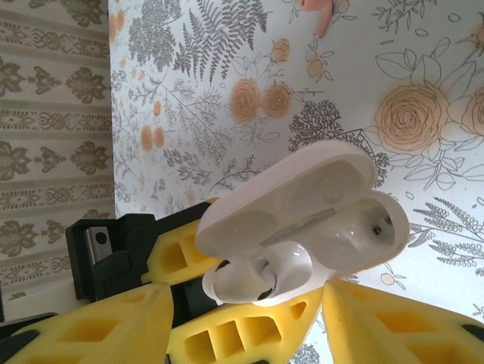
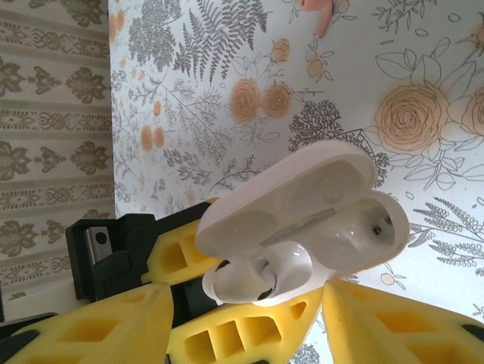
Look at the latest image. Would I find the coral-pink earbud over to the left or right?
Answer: Right
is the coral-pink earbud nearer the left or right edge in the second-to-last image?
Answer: Right
